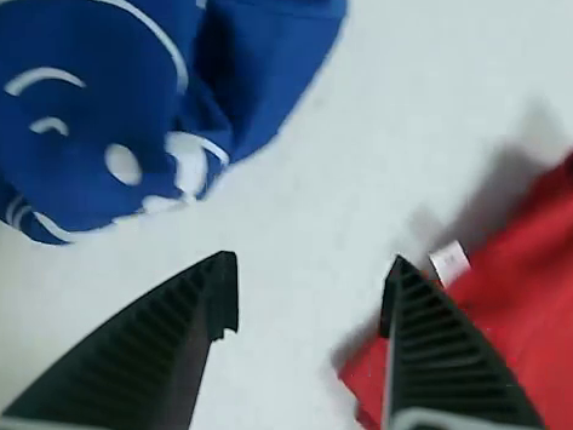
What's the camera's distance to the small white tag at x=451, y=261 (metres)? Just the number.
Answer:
0.242
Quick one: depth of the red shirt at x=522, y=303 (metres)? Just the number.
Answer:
0.239
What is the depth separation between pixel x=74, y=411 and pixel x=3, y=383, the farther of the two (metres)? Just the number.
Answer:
0.143
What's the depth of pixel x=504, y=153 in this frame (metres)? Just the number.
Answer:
0.263
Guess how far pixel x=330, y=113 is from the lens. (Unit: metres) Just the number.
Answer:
0.244
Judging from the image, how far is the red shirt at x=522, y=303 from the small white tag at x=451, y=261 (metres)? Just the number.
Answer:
0.034
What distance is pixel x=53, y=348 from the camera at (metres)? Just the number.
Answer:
0.230
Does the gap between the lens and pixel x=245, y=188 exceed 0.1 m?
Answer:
yes
